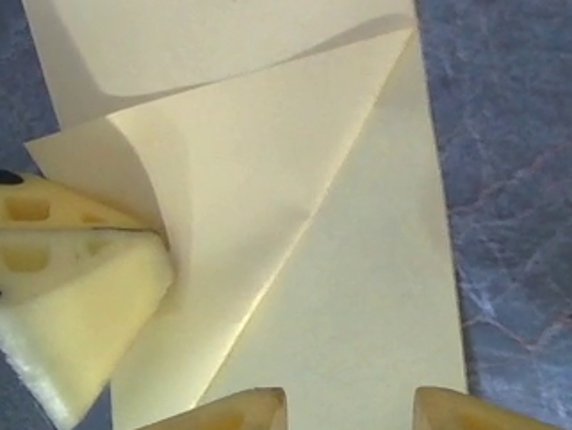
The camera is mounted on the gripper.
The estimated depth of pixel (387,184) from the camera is 121 millimeters.
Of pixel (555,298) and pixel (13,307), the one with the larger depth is pixel (13,307).
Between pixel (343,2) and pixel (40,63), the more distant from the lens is pixel (40,63).
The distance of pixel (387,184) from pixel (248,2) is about 45 millimeters.
